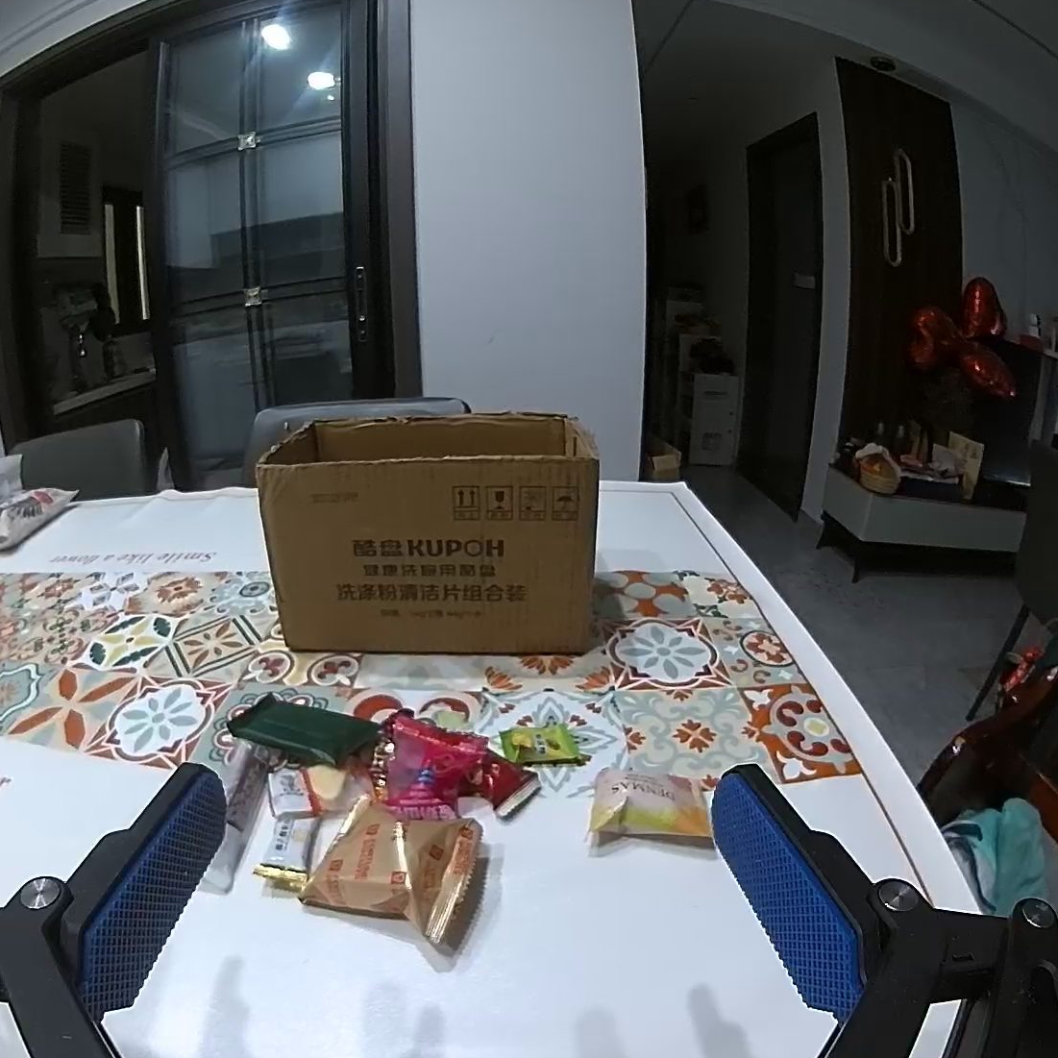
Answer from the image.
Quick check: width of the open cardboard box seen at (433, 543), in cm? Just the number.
23.0
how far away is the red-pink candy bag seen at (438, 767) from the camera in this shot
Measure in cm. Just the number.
29.5
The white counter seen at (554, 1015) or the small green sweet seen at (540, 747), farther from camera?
small green sweet
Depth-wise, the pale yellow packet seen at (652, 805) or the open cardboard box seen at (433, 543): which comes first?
pale yellow packet
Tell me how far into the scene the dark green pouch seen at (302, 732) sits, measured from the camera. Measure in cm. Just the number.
34.3
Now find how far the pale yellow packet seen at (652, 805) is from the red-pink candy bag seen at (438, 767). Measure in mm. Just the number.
111
